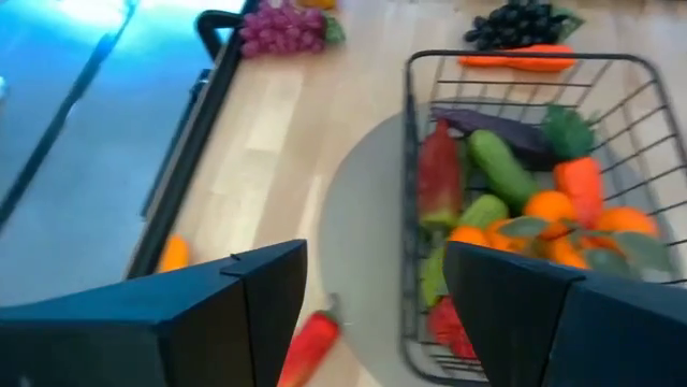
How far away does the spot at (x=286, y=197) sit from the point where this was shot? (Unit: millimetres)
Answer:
~415 millimetres
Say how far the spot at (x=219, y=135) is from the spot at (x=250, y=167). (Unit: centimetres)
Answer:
~6.8 centimetres
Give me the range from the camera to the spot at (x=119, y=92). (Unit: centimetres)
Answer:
~161.6 centimetres
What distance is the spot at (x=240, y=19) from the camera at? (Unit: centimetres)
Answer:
~49.5 centimetres
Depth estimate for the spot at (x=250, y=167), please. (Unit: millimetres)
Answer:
~435 millimetres
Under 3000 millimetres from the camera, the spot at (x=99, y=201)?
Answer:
Yes
